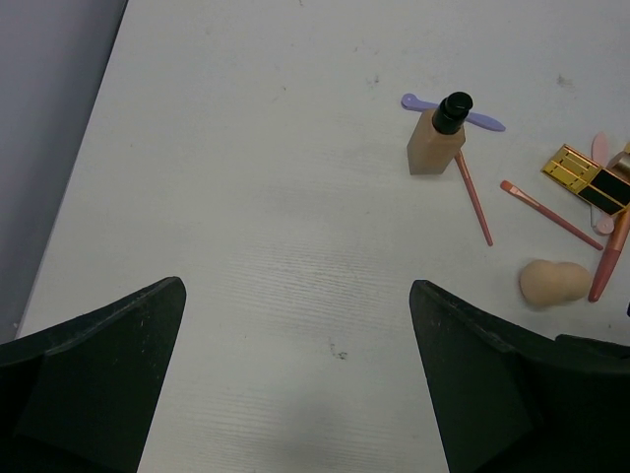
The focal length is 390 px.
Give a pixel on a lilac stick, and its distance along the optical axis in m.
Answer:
(487,122), 0.376 m

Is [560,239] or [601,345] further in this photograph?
[560,239]

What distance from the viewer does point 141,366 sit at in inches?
4.48

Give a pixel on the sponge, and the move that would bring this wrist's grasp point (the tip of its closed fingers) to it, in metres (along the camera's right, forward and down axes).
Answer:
(549, 284), offset (0.197, 0.154, 0.016)

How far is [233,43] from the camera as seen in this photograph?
40.6 centimetres

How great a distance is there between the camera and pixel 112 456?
0.321ft

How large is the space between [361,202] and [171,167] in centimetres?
18.6

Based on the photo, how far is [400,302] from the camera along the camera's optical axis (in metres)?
0.34

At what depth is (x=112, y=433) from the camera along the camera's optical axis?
0.321 feet

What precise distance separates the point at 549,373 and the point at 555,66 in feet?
1.44

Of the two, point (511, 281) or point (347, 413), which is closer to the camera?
point (347, 413)

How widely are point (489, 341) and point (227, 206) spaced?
0.995 ft

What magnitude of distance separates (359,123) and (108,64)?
0.27 metres

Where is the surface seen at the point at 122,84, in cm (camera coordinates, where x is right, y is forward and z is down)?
(-19.5, 39.7, -16.5)

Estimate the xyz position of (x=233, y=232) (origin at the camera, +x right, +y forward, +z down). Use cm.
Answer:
(-7.0, 35.3, -1.0)

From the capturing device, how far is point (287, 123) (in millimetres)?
380

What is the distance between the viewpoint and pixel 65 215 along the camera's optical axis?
36.1 cm

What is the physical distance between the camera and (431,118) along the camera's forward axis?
0.985ft
